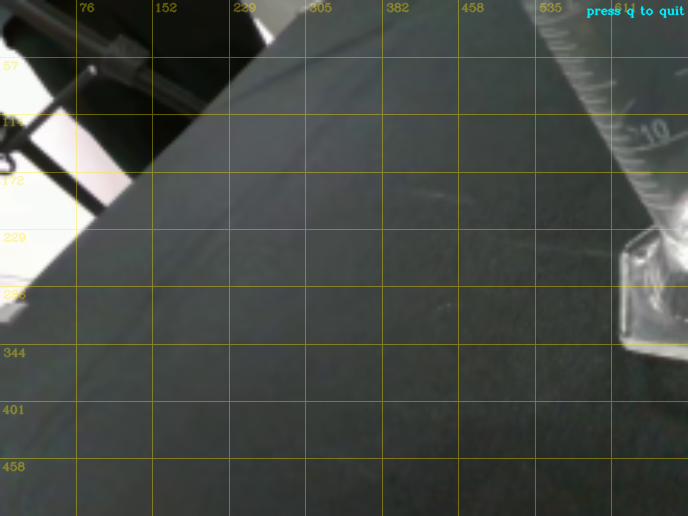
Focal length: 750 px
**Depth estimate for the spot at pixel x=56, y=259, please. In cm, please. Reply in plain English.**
Maybe 58.4 cm.

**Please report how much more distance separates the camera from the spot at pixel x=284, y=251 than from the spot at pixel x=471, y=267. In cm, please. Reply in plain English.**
Just about 9.9 cm.

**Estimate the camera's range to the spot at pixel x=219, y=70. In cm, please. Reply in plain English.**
It's roughly 127.4 cm from the lens.

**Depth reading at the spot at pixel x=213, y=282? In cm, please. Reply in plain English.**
Somewhere near 35.8 cm.

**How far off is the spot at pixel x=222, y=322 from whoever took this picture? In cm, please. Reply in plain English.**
31.9 cm.

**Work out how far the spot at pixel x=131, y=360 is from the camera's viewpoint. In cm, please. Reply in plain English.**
It's about 34.7 cm away.

